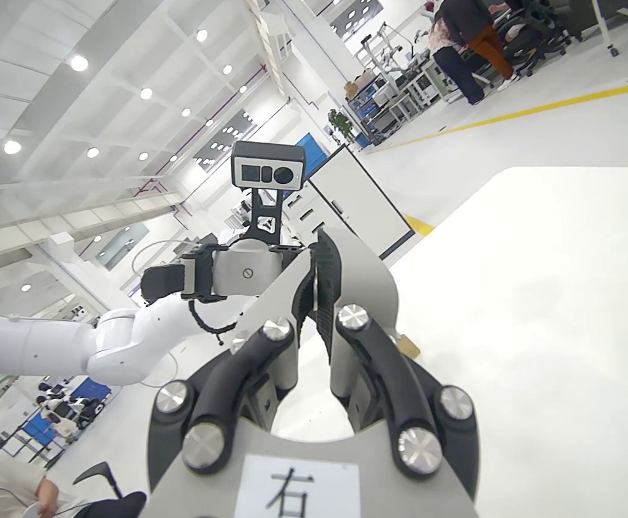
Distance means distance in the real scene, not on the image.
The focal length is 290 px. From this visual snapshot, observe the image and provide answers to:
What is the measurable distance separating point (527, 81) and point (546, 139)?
76.70 inches

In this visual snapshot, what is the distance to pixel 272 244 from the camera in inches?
12.45

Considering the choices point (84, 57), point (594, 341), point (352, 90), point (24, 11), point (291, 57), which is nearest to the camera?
point (594, 341)

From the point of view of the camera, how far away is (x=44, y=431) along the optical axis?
181.85 inches

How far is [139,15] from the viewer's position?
10.145ft

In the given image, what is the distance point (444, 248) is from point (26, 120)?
4847 millimetres

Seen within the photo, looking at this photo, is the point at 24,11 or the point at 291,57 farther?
the point at 291,57

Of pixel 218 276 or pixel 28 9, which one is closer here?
pixel 218 276

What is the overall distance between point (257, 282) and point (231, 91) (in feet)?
23.29

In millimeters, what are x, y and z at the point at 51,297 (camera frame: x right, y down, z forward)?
(-5315, 798, 5433)

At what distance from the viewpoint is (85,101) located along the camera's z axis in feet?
11.77

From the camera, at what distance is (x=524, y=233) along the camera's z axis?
15.33 inches

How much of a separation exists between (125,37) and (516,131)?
4.45m

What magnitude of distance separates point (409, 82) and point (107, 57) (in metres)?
5.30

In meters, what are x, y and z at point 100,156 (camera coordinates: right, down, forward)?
(-3.765, -1.809, 4.764)

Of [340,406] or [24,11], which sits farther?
[24,11]

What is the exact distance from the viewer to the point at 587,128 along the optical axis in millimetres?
1759

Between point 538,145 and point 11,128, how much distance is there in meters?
5.42

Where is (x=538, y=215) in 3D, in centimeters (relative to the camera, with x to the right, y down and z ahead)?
(30.6, -5.9, 39.3)

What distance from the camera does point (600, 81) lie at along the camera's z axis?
2034mm

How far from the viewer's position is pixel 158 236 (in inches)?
240.29

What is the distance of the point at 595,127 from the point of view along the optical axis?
170.2cm

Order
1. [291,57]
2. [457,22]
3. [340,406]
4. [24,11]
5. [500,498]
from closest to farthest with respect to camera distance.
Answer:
[500,498] → [340,406] → [24,11] → [457,22] → [291,57]
